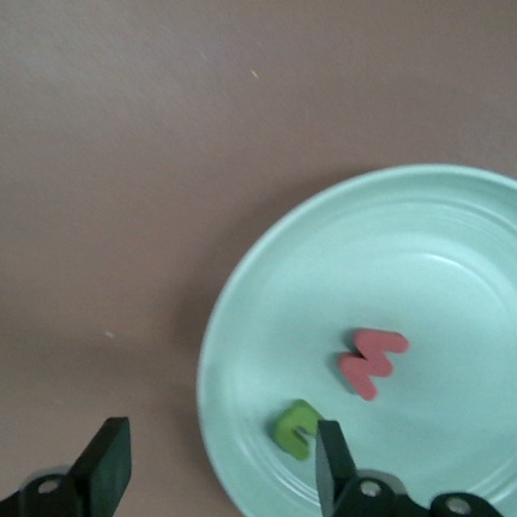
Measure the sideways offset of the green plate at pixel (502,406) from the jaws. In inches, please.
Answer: right by 5 inches
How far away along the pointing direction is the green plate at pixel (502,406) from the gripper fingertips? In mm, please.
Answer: 64 millimeters
